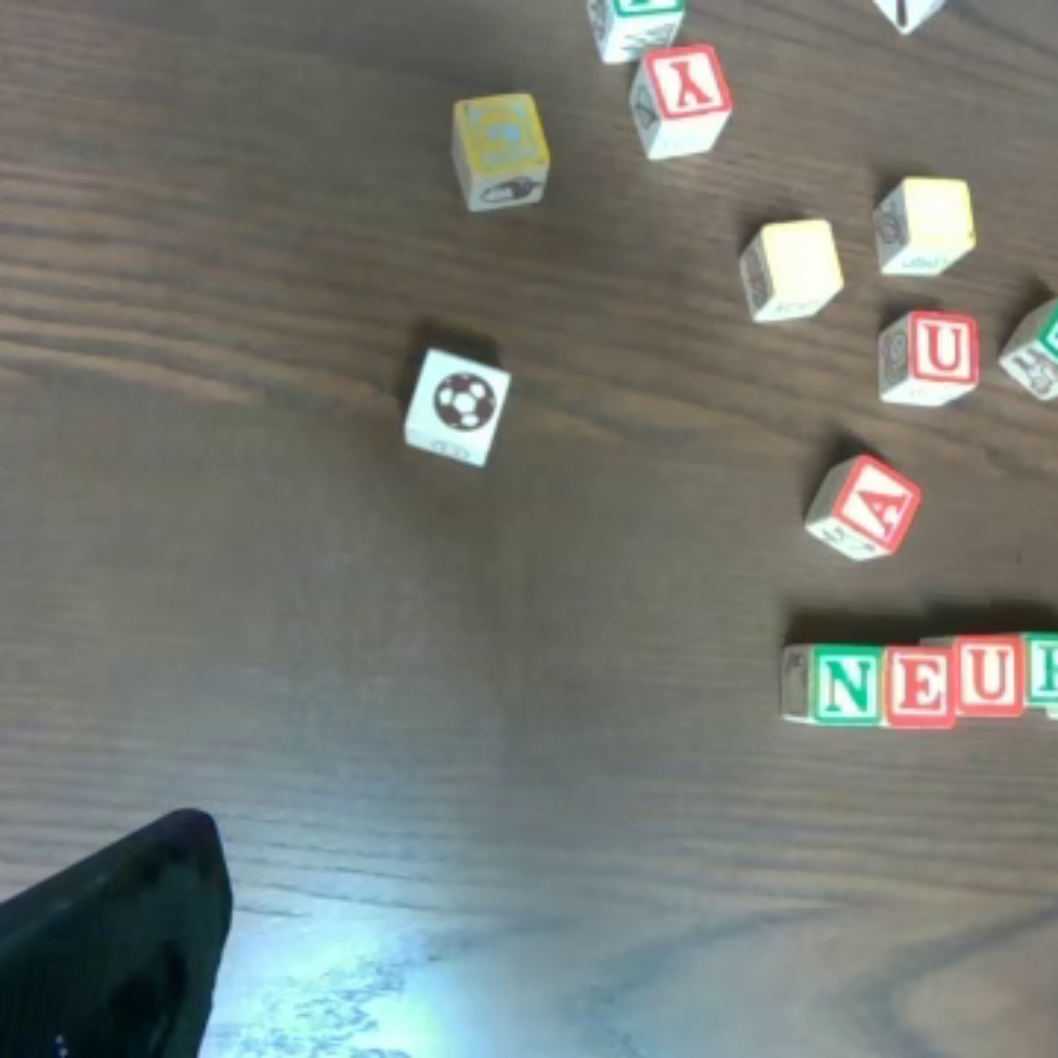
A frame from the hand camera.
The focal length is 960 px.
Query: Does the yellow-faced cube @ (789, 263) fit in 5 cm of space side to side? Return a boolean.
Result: True
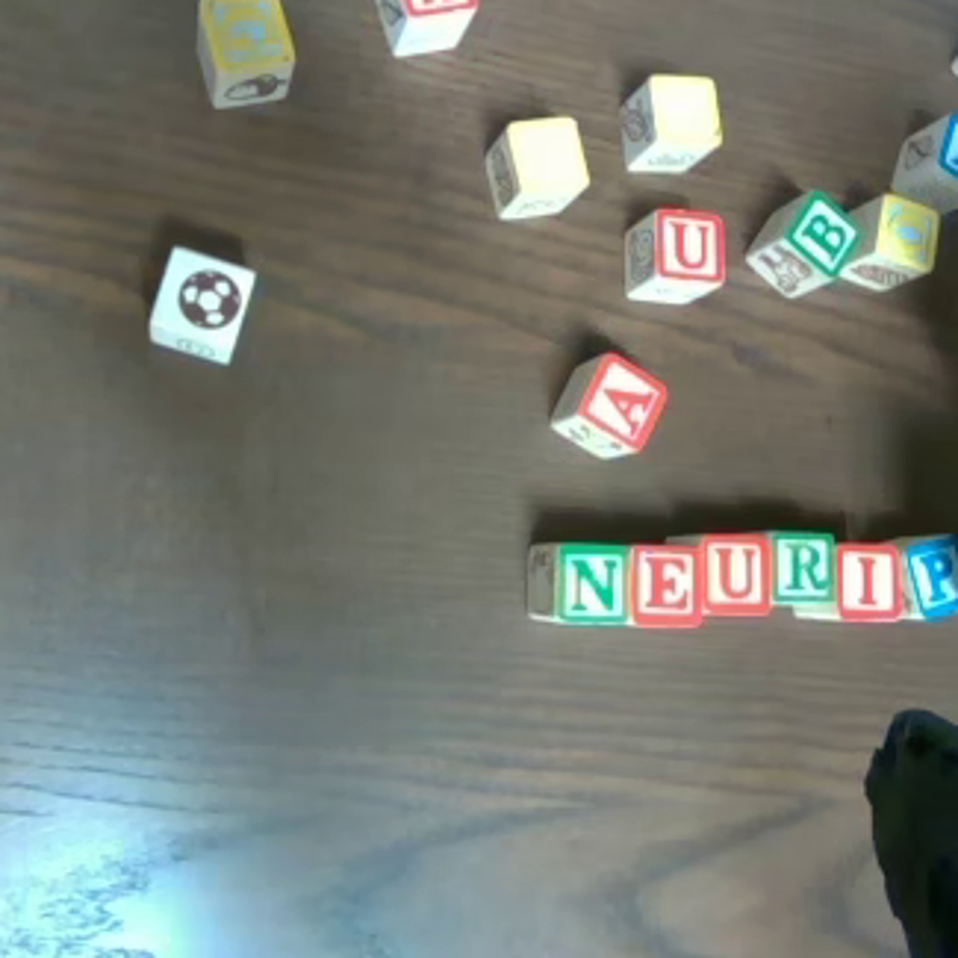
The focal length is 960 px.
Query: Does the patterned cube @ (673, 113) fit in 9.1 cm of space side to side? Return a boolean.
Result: True
